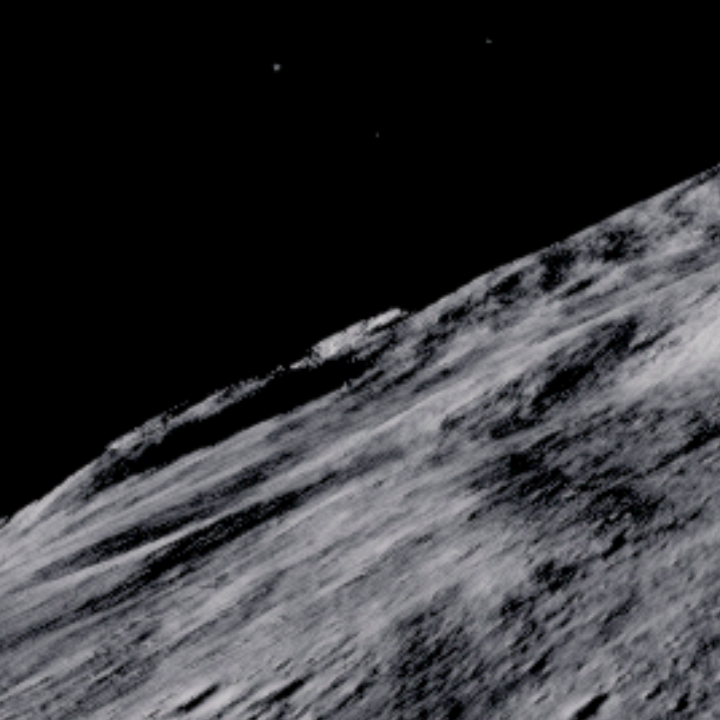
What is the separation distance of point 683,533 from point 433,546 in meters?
8.22

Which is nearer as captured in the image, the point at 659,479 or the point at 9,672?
the point at 659,479

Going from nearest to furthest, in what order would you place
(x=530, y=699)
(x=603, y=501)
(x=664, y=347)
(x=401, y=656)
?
1. (x=530, y=699)
2. (x=401, y=656)
3. (x=603, y=501)
4. (x=664, y=347)

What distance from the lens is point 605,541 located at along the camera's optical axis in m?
20.6

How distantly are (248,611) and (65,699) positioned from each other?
6.01m

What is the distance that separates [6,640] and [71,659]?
1072cm

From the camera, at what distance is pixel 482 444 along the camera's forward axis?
42.8 m

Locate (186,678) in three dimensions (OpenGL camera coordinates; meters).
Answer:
(-4.72, -8.24, -22.98)

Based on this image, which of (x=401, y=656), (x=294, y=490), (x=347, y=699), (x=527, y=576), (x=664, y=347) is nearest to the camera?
(x=347, y=699)

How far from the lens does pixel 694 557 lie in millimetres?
17697

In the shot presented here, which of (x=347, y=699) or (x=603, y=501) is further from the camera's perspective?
(x=603, y=501)

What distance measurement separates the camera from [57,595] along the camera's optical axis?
152 ft

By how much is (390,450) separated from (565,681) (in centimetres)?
3897

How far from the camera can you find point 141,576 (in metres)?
43.4

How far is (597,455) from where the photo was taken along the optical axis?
29.5m

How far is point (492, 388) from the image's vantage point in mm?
57598

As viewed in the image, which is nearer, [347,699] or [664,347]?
[347,699]

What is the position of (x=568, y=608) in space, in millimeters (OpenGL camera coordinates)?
(3679, -4554, -17466)

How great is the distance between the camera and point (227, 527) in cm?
4789

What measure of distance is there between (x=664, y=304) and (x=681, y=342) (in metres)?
12.6

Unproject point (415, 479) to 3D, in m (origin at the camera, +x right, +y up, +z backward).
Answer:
(2.00, -5.02, -38.67)

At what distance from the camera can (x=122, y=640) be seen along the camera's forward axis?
30.7m

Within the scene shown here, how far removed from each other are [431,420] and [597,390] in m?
13.8
